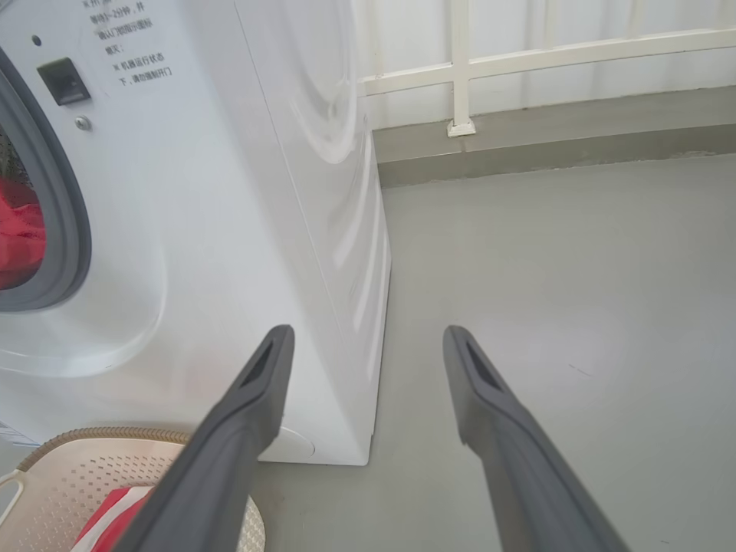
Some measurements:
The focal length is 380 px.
In this photo, of pixel (127, 272) and pixel (321, 29), the one closer to the camera is pixel (127, 272).
Seen from the camera, pixel (435, 196) lies at a depth of 105 centimeters.
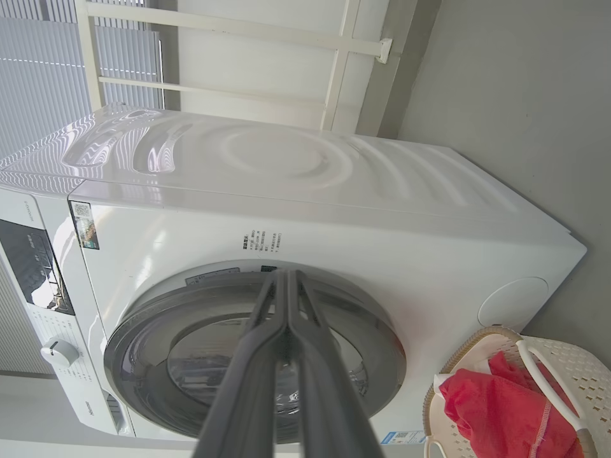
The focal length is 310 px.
In this photo, of pixel (23, 22) and pixel (400, 171), the one closer to the camera is pixel (400, 171).
Seen from the camera, pixel (257, 76) lies at a depth of 131 centimeters.
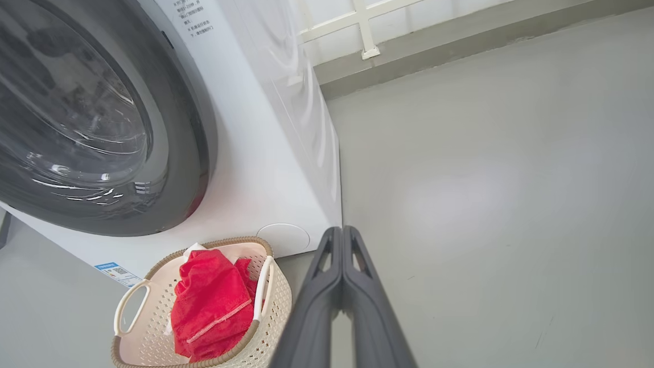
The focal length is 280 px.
In this photo, of pixel (632, 345) and pixel (626, 61), the one closer to the camera is pixel (632, 345).
Seen from the camera, pixel (323, 188) lies at a depth of 59 centimeters.
